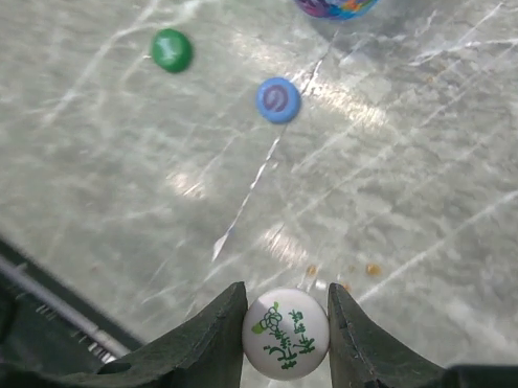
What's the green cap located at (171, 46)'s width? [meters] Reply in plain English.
The green cap located at (171, 46) is approximately 0.031 m in width.
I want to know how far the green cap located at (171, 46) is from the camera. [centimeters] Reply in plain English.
The range from the camera to the green cap located at (171, 46) is 30.9 cm.
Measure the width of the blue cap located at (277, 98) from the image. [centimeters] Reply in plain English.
Measured across, the blue cap located at (277, 98) comes to 3.2 cm.
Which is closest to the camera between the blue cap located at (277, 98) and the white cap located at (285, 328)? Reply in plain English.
Of the blue cap located at (277, 98) and the white cap located at (285, 328), nearest the camera position is the white cap.
